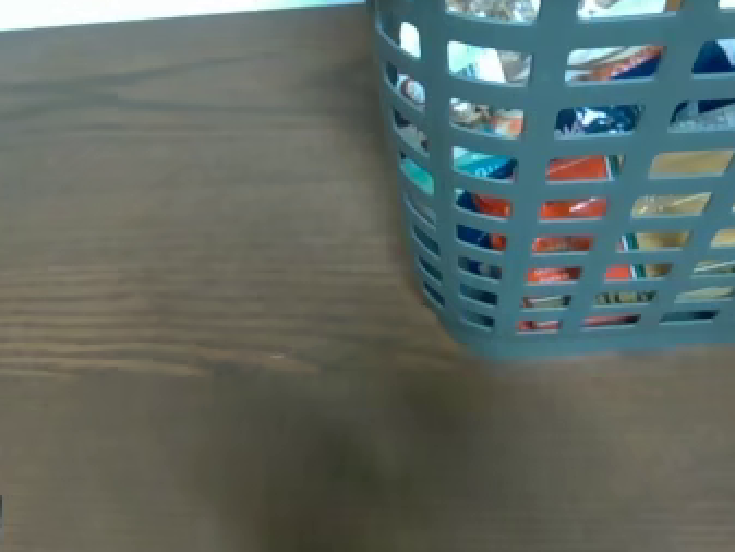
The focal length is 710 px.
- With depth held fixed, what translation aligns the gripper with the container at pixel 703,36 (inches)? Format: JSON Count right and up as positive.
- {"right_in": 4.1, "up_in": 1.5}
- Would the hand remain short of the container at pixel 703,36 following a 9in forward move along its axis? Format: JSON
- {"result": false}
